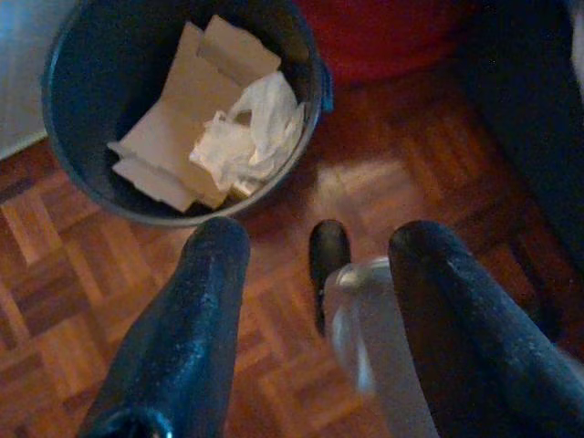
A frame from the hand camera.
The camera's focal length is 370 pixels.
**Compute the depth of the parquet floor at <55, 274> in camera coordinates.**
66.2 centimeters

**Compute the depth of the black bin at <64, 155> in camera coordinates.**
39.1 centimeters

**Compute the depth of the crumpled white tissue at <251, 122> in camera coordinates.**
48.2 centimeters

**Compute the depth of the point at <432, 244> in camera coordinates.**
8.4 centimeters

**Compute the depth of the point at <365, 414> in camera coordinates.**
61.4 centimeters

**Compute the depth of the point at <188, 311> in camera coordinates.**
6.1 centimeters

